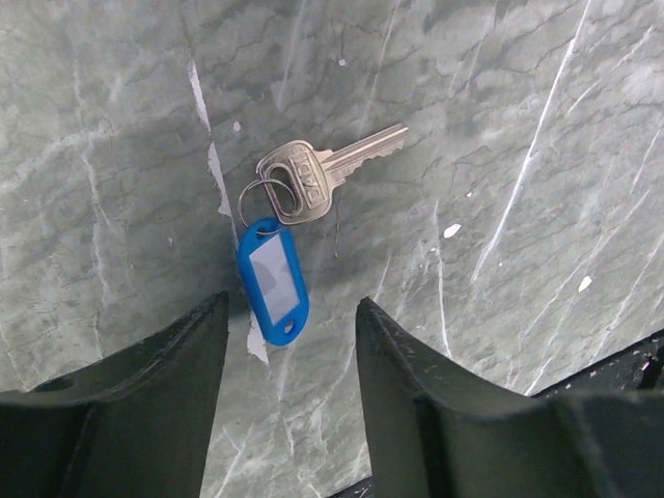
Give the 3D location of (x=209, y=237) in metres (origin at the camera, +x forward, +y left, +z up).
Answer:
(0.138, 0.038, 0.004)

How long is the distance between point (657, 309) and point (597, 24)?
0.20 m

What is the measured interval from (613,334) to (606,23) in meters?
0.19

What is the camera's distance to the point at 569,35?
0.16 m

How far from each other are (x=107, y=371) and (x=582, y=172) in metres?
0.20

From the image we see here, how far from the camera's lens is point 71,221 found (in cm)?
11.8

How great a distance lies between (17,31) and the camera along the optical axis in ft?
0.32

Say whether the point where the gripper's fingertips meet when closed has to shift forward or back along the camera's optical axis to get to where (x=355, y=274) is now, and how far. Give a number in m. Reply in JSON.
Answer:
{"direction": "forward", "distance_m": 0.022}

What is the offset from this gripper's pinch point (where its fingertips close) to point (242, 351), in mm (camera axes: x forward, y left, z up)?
(15, 19, -19)

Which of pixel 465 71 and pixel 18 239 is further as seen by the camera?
pixel 465 71

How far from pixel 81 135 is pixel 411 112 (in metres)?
0.10

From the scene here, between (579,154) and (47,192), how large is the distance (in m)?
0.20

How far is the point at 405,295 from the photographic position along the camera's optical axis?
0.19 meters

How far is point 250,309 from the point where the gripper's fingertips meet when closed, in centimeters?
1.7

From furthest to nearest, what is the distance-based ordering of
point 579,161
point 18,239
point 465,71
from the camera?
point 579,161 > point 465,71 > point 18,239

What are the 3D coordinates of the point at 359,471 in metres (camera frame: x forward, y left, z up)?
(0.231, -0.014, -0.115)

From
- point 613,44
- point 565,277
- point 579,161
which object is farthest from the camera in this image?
point 565,277

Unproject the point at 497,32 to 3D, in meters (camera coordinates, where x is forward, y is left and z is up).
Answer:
(0.151, -0.055, 0.072)

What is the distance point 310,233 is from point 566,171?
0.12 m

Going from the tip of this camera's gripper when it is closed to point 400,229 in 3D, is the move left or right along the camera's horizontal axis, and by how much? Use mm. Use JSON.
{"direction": "right", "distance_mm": 40}

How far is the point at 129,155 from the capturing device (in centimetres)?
11.8

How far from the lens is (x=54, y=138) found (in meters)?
0.11

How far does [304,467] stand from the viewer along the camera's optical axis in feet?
0.69

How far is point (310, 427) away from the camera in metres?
0.20

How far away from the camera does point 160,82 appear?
0.11 meters

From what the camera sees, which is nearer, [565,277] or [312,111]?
[312,111]
